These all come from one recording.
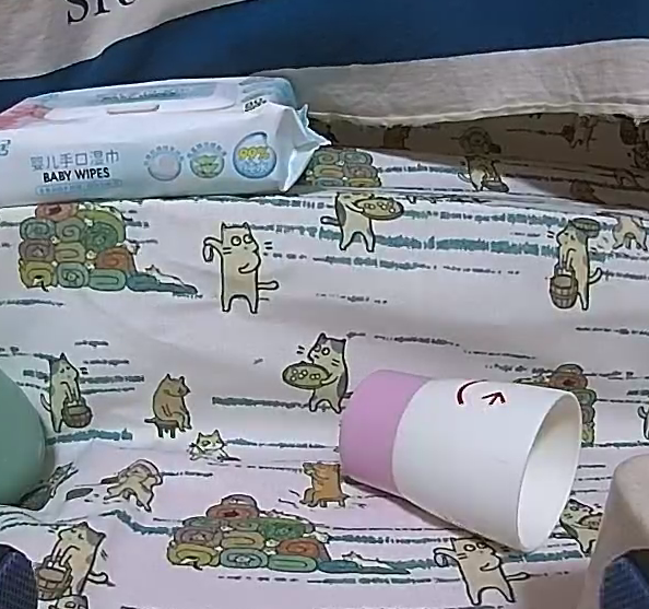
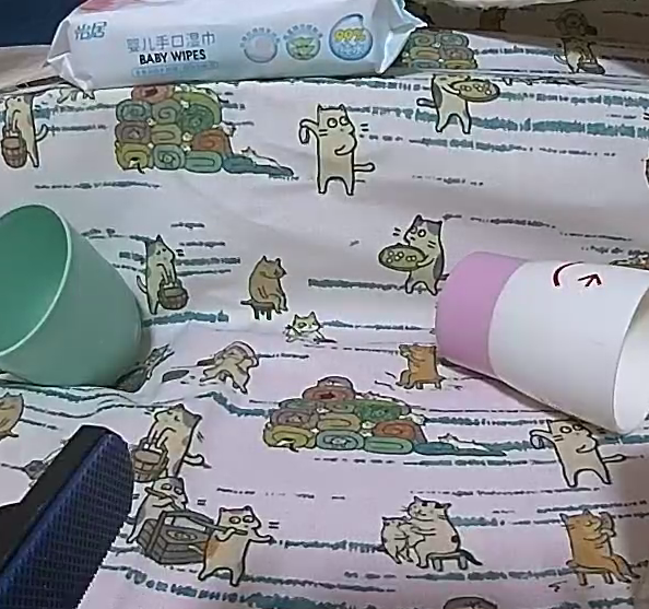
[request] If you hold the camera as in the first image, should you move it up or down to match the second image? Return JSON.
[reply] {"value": "down"}
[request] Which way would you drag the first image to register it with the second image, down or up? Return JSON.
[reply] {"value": "up"}
